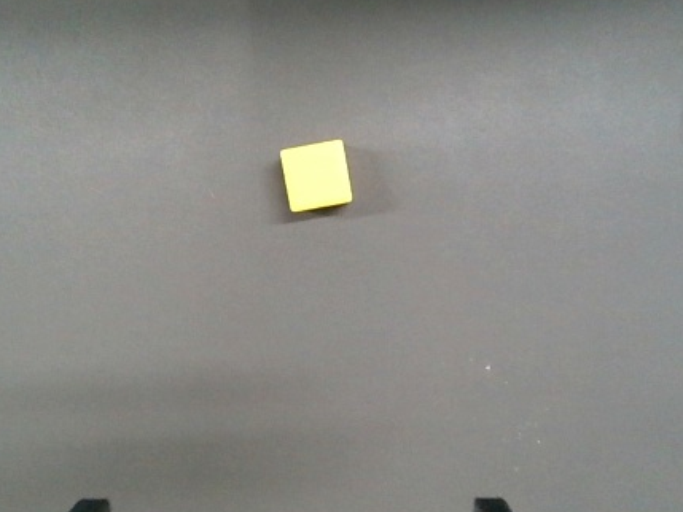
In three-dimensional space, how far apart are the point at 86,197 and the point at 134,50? 13.5 centimetres
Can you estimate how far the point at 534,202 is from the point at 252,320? 26.9 centimetres
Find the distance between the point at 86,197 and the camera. 54.6 centimetres
